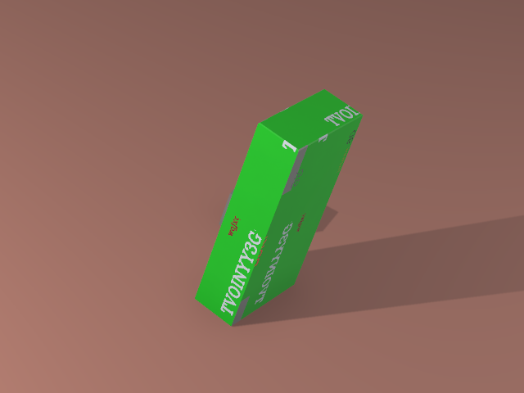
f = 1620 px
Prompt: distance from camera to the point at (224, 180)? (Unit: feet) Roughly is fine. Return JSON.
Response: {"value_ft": 5}

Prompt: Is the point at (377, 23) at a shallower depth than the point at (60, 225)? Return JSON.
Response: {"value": false}

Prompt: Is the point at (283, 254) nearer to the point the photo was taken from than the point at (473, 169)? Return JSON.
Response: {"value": true}

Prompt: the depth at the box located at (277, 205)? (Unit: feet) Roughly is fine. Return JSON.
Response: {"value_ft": 4}

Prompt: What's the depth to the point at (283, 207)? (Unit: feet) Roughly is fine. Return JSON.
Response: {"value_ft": 4}

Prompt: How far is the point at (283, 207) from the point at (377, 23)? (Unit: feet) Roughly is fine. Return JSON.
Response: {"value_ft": 2}

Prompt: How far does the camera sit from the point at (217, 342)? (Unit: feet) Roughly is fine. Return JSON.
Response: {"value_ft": 4}

